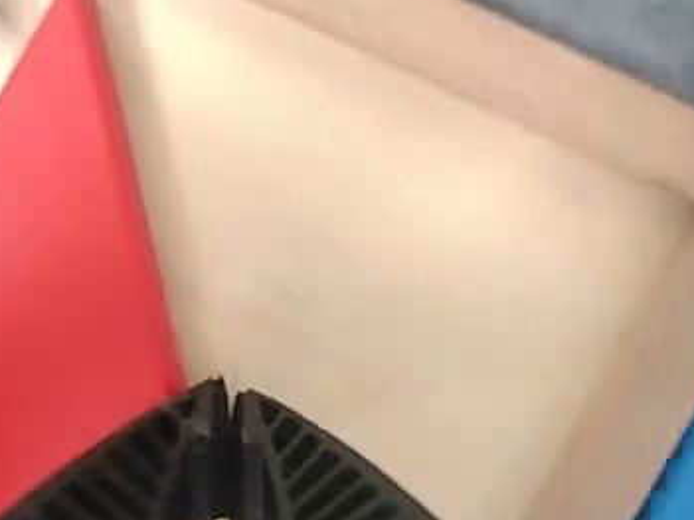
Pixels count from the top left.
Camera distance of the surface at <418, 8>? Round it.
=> 11 centimeters.
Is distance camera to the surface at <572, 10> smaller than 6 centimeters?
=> No.
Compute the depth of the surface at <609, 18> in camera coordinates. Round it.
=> 12 centimeters.
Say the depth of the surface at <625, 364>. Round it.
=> 13 centimeters.
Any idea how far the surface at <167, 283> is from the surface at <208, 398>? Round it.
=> 2 centimeters.
